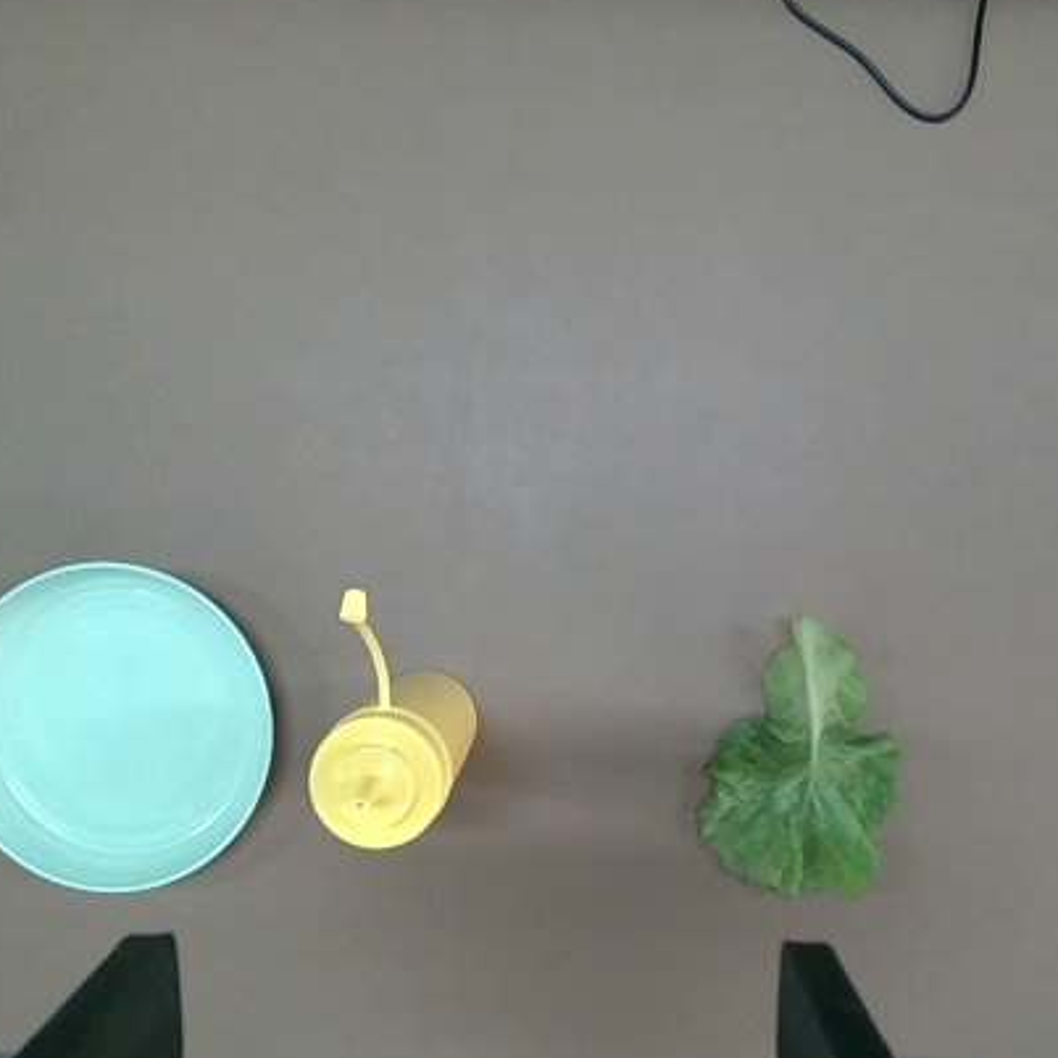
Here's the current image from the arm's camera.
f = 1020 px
(1) Checking: how far is the yellow squeeze bottle @ (382,775) from the mint-green plate @ (109,722)? I need it in cm. A rough figure will do.
Solution: 26
(2) Now determine: the yellow squeeze bottle or the mint-green plate, which is farther from the camera?
Solution: mint-green plate
(3) The green lettuce leaf width? I need it in cm. A rough figure will do.
Solution: 11
(4) the depth at the green lettuce leaf? I need it in cm. A rough figure will do.
Solution: 61
